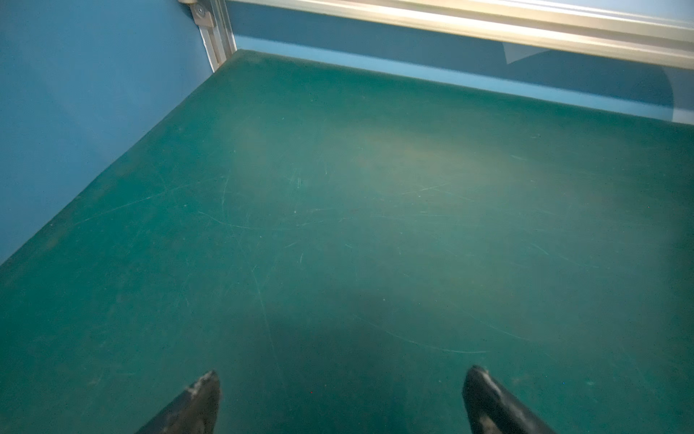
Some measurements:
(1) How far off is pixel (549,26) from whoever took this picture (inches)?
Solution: 9.9 inches
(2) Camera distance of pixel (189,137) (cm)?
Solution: 24.3 centimeters
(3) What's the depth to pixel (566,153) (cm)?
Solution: 25.6 centimeters
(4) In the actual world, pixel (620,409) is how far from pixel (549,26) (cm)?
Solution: 31.6 centimeters
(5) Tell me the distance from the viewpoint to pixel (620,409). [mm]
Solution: 135 millimeters
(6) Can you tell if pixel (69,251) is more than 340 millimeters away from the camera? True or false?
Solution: false
